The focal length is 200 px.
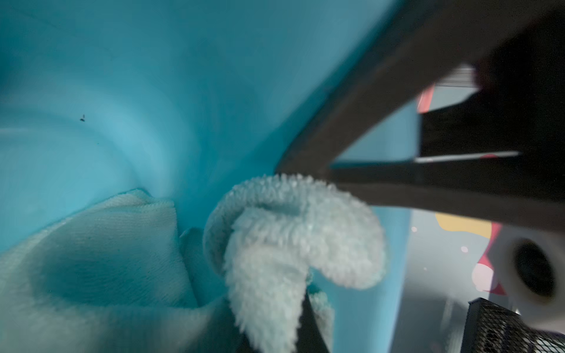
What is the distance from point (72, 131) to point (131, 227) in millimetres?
61

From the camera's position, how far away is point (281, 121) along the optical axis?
6.3cm

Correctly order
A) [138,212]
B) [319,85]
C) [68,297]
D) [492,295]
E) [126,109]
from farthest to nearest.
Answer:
[492,295], [138,212], [126,109], [68,297], [319,85]

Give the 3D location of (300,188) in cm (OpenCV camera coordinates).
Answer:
(0.7, 0.5, 6.3)

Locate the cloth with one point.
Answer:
[293,231]

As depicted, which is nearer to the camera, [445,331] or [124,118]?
[124,118]

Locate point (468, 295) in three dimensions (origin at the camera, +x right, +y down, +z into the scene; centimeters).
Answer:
(41.4, 25.1, 43.0)

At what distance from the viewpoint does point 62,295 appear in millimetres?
83

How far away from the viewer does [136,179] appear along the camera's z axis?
135 mm

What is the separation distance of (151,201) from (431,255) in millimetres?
611

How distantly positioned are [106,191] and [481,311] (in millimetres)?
479

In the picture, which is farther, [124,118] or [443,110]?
[124,118]

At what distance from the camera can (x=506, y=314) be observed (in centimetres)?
27.7

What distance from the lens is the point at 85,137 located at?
0.385 ft

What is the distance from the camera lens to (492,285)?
16.62 inches

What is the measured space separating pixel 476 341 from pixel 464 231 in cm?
27.8

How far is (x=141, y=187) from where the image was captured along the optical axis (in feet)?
0.455

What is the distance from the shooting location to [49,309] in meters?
0.071
